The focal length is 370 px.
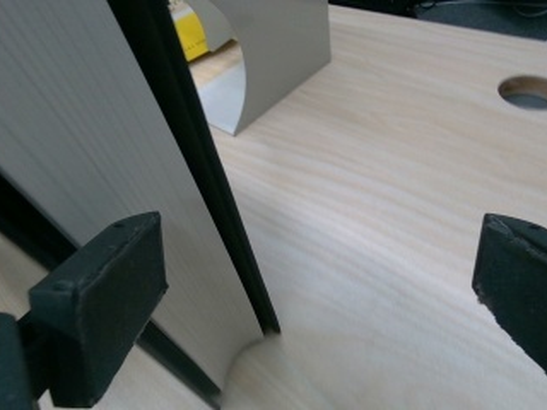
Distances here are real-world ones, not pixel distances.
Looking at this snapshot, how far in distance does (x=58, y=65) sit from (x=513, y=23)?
194.2cm

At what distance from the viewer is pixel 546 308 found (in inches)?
2.62

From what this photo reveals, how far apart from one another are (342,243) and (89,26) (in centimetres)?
18.3

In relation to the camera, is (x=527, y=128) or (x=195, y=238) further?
(x=527, y=128)

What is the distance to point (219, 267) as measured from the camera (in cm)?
13.3

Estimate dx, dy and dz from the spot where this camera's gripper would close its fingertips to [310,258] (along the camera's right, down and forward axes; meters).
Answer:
(0.010, 0.026, 0.111)

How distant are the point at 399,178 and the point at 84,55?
21.8 centimetres

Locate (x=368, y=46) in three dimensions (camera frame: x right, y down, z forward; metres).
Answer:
(0.096, -0.160, 0.371)

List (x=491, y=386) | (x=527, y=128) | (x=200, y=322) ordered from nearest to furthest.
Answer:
(x=200, y=322) < (x=491, y=386) < (x=527, y=128)

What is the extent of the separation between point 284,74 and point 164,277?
0.879ft

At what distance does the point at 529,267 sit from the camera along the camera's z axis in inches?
2.74

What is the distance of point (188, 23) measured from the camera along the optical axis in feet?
1.274

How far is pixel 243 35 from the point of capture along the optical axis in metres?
0.269

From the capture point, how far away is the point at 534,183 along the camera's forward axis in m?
0.231

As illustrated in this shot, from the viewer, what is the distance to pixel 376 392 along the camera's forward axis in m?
0.170

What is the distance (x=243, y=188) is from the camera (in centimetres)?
26.9

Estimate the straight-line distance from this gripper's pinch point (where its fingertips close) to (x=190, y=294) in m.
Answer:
0.050

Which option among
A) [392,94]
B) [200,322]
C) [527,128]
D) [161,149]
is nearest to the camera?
[161,149]

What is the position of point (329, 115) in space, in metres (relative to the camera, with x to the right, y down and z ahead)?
(0.046, -0.075, 0.308)

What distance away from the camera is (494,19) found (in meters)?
1.569

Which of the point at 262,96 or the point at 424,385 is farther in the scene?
the point at 262,96

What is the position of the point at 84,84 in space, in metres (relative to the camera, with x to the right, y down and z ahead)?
(-0.037, -0.024, 0.074)

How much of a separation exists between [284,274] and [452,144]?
156 mm

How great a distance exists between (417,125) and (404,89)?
50mm

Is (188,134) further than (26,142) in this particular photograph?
Yes

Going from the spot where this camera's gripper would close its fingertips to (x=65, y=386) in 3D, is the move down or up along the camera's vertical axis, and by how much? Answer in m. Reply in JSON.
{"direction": "down", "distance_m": 0.023}

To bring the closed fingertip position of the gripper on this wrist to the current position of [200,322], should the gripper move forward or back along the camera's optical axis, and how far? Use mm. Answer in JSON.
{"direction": "forward", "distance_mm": 31}
